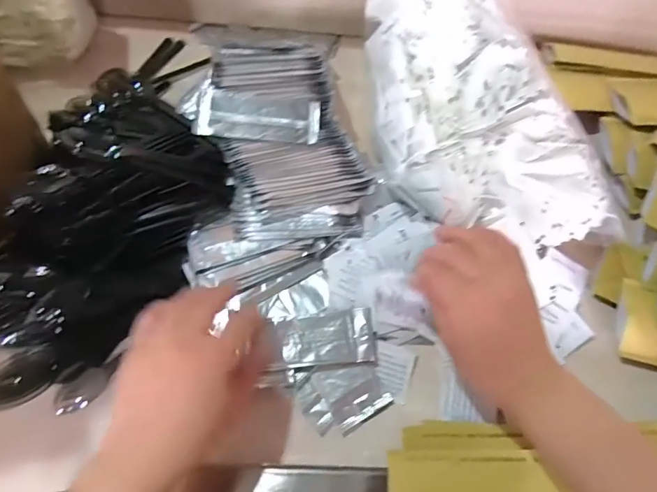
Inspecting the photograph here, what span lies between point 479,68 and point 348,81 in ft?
0.616

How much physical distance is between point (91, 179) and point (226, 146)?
126 mm

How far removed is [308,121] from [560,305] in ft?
1.012

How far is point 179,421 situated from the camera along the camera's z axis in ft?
0.983

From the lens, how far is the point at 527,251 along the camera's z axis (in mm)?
436

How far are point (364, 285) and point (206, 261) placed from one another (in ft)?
0.486

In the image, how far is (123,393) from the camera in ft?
0.998

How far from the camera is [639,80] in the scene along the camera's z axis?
2.108 feet

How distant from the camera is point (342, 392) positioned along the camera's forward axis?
1.287ft

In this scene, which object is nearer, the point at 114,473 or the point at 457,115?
the point at 114,473

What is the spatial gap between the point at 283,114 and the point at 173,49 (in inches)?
9.36

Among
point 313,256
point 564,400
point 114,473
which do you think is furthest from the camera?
point 313,256

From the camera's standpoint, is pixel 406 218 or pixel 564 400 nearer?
pixel 564 400

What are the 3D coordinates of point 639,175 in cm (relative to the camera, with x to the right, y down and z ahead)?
(34.1, -7.7, 49.0)

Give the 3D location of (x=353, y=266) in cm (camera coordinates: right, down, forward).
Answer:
(2.4, 1.9, 41.9)

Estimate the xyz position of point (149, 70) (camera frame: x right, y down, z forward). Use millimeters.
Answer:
(-227, -223, 566)

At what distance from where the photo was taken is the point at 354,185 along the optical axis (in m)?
0.447

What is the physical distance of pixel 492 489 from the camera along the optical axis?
1.094 feet

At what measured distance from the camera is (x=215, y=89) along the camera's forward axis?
0.458 meters

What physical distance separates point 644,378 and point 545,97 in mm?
275

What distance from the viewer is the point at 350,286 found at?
0.415 metres

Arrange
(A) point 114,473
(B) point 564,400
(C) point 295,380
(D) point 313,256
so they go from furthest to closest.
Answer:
1. (D) point 313,256
2. (C) point 295,380
3. (B) point 564,400
4. (A) point 114,473

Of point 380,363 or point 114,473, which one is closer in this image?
point 114,473
